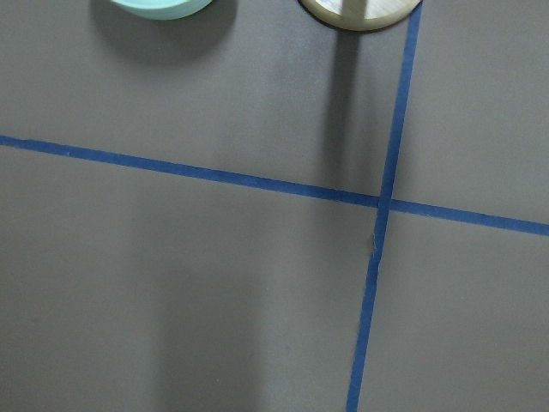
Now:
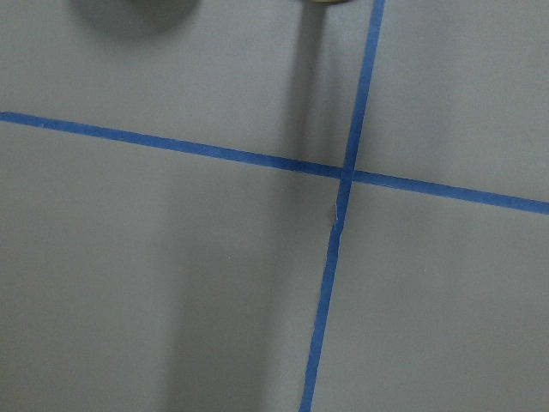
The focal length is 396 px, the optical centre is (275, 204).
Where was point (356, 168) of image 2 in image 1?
[393, 197]
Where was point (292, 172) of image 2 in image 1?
[330, 201]
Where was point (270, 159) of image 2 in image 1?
[308, 188]
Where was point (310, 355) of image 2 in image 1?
[351, 384]
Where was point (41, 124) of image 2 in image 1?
[66, 153]
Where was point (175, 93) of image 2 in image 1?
[208, 121]
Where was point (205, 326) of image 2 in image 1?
[244, 358]
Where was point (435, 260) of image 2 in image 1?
[471, 287]
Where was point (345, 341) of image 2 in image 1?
[385, 368]
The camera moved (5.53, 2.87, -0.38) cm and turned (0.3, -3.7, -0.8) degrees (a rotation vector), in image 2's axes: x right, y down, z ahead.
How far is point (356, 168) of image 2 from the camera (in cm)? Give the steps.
Match in image 1: (393, 197)
Lens distortion: small
With the camera's turn undone = (393, 197) rotated by (-0.3, 3.7, 0.8) degrees = (421, 201)
Shift in x = 421 − 356 = 65 px
Pixels from centre = 421 − 275 = 146 px
Depth = (focal length × move right − pixels from centre × move ahead) ÷ shift = (396 × 5.53 − 146 × (-0.38)) ÷ 65 = (2189.88 − (-55.48)) ÷ 65 = 2245.36 ÷ 65 = 34.5 cm
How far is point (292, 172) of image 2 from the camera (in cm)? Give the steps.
Match in image 1: (330, 201)
Lens distortion: small
With the camera's turn undone = (330, 201) rotated by (-0.3, 3.7, 0.8) degrees = (356, 204)
Shift in x = 356 − 292 = 64 px
Pixels from centre = 356 − 275 = 81 px
Depth = (focal length × move right − pixels from centre × move ahead) ÷ shift = (396 × 5.53 − 81 × (-0.38)) ÷ 64 = (2189.88 − (-30.78)) ÷ 64 = 2220.66 ÷ 64 = 34.7 cm
